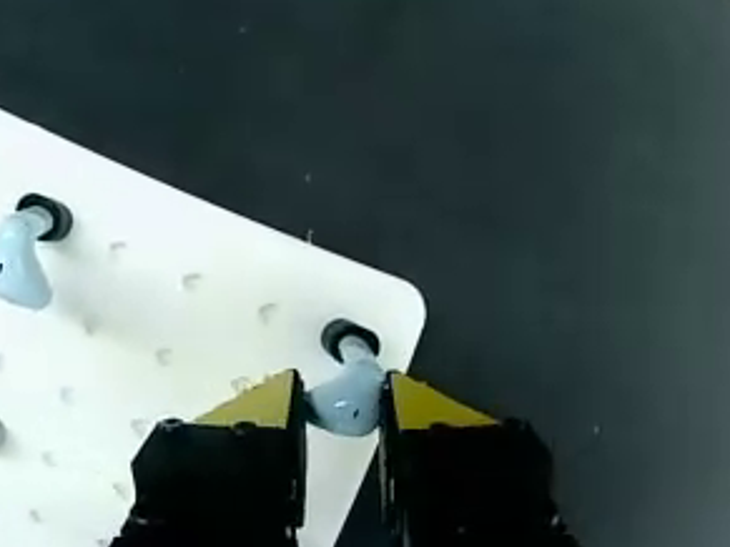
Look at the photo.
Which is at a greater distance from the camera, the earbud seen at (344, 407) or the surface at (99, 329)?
The surface at (99, 329).
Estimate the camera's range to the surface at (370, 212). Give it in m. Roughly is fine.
~0.14 metres.
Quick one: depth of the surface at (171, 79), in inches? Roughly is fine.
~5 inches.
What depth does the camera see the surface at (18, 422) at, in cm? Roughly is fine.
~11 centimetres.
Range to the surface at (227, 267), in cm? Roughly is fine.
~13 centimetres.
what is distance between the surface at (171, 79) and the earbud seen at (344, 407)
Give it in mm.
~96 millimetres.
